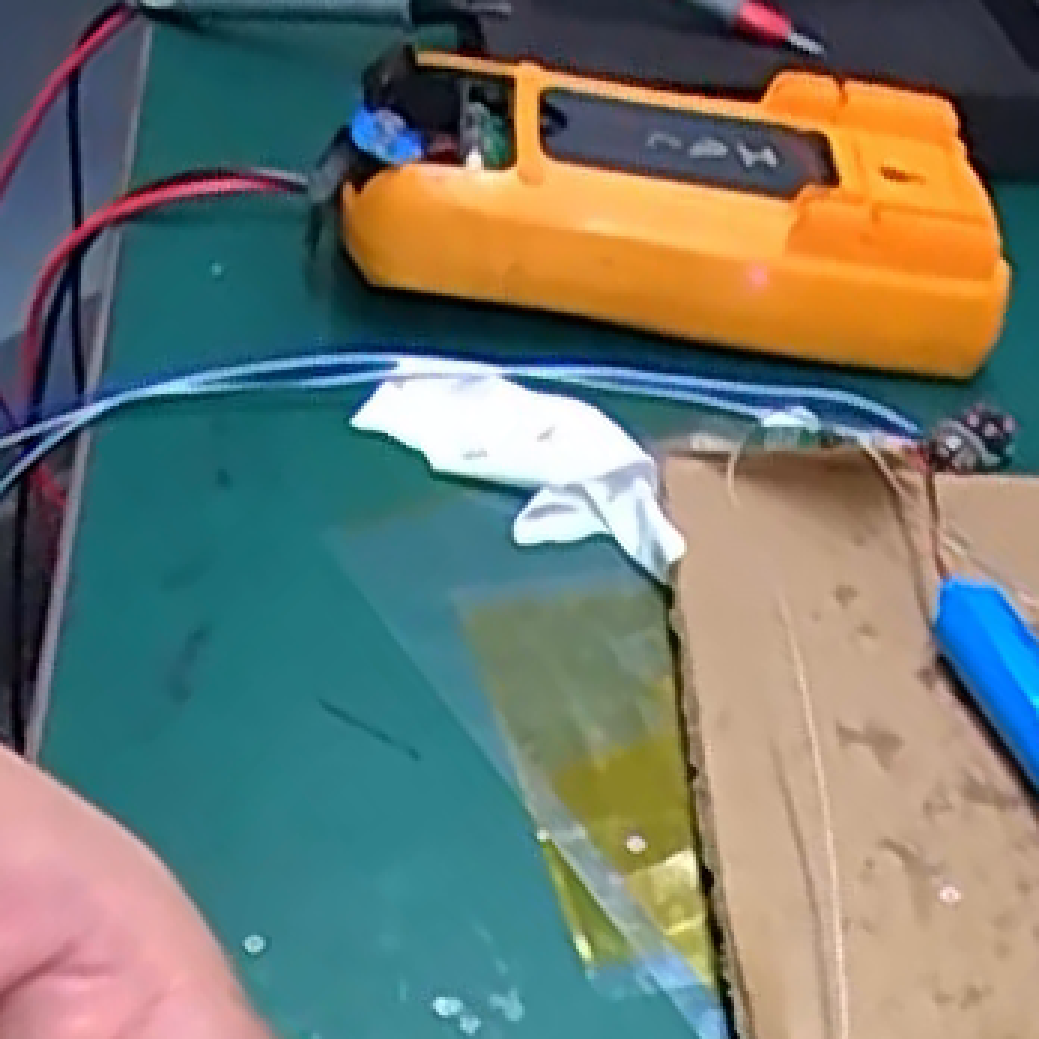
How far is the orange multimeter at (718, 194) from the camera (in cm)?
50.1
